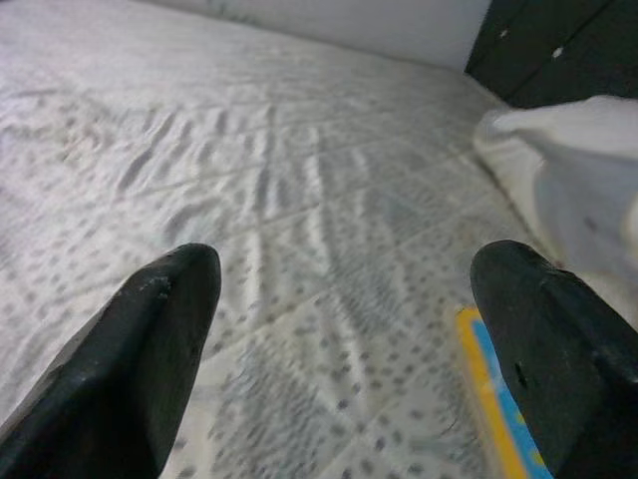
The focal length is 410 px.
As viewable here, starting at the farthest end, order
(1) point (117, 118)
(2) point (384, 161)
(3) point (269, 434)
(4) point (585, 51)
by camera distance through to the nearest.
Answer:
(4) point (585, 51) > (2) point (384, 161) > (1) point (117, 118) > (3) point (269, 434)

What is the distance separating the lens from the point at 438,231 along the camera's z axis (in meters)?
0.483

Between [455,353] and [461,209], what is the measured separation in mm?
274

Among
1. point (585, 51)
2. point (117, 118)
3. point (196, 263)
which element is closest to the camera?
point (196, 263)

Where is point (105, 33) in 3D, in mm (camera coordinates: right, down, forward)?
(-452, -428, 838)

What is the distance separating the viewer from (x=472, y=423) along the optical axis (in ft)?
0.907

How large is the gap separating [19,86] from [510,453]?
0.700 meters

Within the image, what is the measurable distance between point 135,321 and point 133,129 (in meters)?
0.529

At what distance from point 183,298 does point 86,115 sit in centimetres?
55.5

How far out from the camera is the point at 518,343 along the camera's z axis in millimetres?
80

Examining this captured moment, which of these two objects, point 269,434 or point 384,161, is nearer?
point 269,434

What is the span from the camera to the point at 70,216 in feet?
1.172

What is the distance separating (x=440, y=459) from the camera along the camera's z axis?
251 mm

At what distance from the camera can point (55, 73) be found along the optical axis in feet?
2.011

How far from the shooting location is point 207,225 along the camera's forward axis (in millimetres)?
389

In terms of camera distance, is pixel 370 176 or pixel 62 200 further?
pixel 370 176

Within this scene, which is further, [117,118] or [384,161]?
[384,161]

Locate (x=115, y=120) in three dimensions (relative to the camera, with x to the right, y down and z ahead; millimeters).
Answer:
(-272, -156, 528)

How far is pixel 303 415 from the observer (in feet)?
0.833

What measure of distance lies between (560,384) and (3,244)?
0.380 meters

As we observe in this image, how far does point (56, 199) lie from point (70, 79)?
0.338 meters

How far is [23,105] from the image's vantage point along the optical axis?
508mm

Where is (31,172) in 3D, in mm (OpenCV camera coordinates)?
(-288, -67, 398)
